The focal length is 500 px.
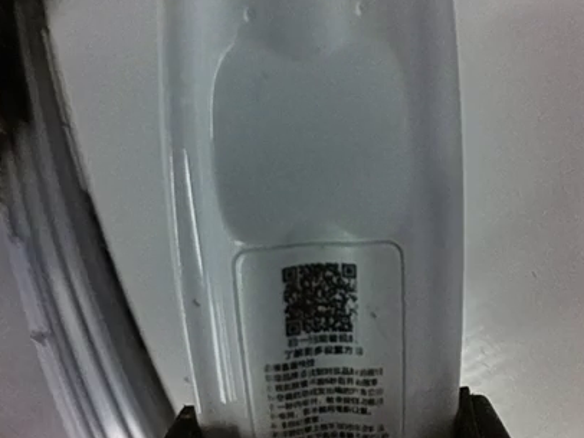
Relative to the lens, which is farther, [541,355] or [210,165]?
[541,355]

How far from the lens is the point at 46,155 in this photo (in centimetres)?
30.8

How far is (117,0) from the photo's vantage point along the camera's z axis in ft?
0.924

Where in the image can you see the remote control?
[312,167]

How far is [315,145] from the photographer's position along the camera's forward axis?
6.4 centimetres

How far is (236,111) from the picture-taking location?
6.4 cm

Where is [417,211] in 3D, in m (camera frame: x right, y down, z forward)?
(0.017, -0.001, 0.066)

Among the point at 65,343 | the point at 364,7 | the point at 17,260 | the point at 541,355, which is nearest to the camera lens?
the point at 364,7

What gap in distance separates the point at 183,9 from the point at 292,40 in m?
0.016

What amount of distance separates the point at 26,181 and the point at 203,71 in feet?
1.033

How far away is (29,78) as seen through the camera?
0.328 metres

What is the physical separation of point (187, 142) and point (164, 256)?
196 mm

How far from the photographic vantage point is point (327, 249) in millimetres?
65

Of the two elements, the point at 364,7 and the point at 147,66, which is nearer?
the point at 364,7

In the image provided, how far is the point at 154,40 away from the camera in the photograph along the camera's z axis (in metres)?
0.260

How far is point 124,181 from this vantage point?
0.269m

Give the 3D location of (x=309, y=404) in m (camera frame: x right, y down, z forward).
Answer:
(0.002, 0.027, 0.068)

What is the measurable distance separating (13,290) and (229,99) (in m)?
0.341
